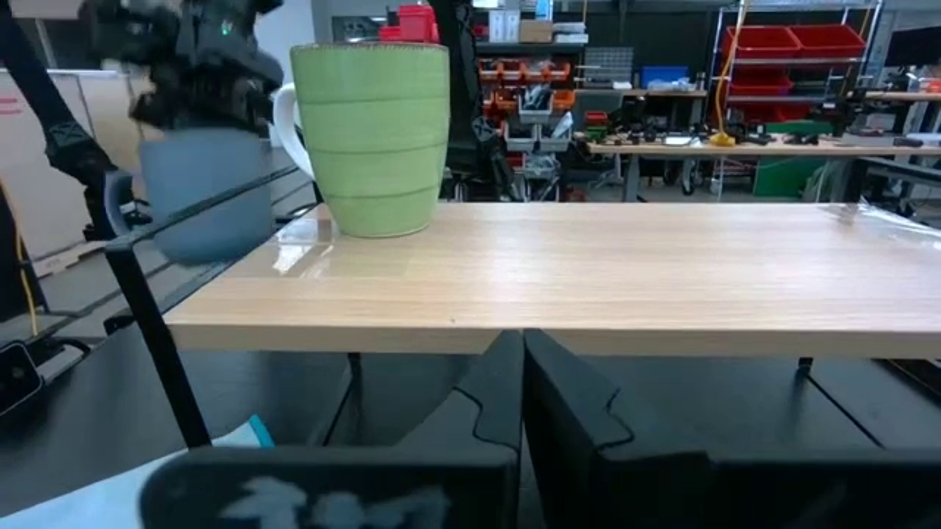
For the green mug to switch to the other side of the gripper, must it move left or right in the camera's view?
Right.
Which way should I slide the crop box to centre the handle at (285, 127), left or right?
Left.
